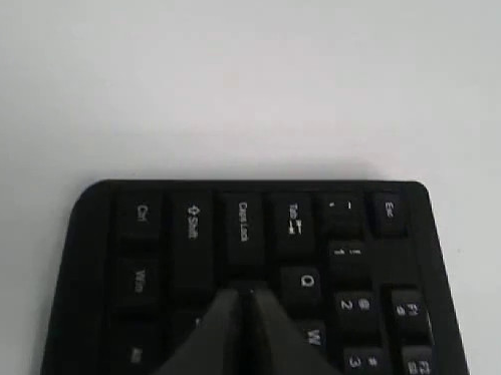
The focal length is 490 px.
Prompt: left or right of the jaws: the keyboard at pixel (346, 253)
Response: right

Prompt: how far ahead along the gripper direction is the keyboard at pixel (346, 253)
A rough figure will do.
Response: 6 cm

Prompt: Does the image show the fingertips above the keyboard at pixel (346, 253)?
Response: no

